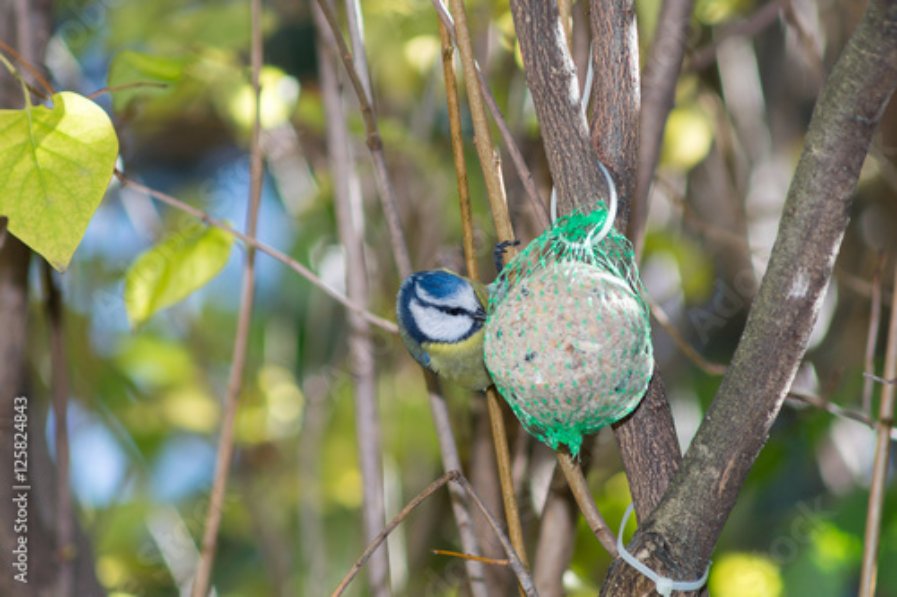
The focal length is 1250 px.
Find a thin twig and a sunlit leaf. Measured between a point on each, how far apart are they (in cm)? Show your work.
Thin twig: pixel (259, 246), depth: about 47.1 cm
Sunlit leaf: pixel (174, 271), depth: about 47.9 cm
Gap across the image: about 3.5 cm
Depth gap = 47.9 - 47.1 = 0.8 cm
Total distance = sqrt(gap across the image^2 + depth gap^2) = sqrt(3.5^2 + 0.8^2) = 3.6 cm
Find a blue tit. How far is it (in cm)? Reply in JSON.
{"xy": [445, 325], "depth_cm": 54.4}
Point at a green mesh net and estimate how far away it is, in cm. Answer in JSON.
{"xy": [571, 332], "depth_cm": 40.9}
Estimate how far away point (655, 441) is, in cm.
40.8
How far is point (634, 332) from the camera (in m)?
0.412
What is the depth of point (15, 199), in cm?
38.6
